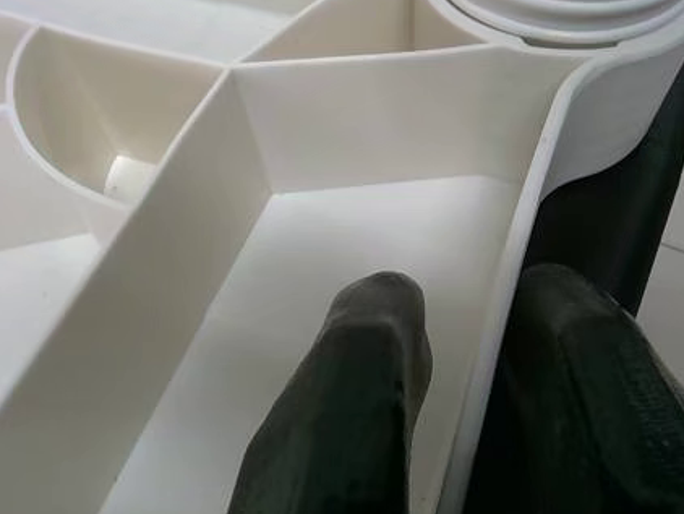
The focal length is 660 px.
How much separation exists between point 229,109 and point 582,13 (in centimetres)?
7.7

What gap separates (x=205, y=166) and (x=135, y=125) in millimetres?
35

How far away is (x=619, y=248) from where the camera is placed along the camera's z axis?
5.61 inches

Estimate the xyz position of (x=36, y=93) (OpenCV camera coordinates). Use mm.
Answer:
(-67, -37, 154)

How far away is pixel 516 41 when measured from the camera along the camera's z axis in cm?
12.9

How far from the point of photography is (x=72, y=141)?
0.16 m

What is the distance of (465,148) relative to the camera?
0.15 m

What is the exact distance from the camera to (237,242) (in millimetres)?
159

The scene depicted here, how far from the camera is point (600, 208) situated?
14.6 centimetres

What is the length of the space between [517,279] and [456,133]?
2.63 inches

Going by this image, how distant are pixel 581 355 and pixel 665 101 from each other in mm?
115

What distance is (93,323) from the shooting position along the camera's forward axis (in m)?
0.12

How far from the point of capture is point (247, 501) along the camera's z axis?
0.07 metres

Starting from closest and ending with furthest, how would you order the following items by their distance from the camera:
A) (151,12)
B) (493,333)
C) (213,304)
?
(493,333)
(213,304)
(151,12)

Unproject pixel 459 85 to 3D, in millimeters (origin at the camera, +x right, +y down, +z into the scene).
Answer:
(25, -37, 139)

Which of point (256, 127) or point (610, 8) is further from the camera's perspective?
point (256, 127)

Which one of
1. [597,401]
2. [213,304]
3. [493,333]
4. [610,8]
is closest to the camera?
[597,401]

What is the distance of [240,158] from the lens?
0.509 ft

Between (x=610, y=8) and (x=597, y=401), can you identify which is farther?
(x=610, y=8)

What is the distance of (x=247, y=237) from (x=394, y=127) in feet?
0.14

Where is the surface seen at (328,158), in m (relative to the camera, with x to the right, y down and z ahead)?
(-0.003, -0.024, 0.159)
